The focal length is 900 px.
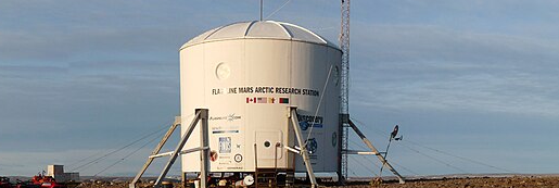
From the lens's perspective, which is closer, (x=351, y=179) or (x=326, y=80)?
(x=326, y=80)

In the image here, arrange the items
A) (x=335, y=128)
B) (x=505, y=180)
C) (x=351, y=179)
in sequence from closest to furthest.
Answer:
(x=505, y=180)
(x=335, y=128)
(x=351, y=179)

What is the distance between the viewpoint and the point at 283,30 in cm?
3340

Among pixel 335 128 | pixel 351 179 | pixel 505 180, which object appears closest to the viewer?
pixel 505 180

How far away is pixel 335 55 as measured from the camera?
34626mm

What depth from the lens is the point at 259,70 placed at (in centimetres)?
3206

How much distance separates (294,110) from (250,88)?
1.77 meters

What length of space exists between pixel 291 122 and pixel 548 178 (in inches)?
351

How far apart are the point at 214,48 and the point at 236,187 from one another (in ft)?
17.0

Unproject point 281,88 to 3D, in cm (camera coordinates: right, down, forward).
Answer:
(7, -19, 3218)

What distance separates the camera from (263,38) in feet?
106

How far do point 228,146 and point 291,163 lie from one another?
2337mm

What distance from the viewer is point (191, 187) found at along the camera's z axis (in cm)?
3241

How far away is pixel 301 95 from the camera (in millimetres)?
32607

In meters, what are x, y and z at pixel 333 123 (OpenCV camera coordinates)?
(2.06, 1.12, 34.21)

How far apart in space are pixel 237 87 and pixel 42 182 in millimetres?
9780

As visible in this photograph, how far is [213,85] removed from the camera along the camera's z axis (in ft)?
107

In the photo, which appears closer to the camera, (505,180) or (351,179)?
(505,180)

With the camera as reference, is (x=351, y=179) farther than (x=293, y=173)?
Yes

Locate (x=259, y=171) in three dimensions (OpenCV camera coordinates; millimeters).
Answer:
(-688, 2698, 31349)

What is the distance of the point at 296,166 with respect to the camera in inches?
1281

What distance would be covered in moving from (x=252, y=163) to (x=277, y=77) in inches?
126

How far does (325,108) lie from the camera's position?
1322 inches
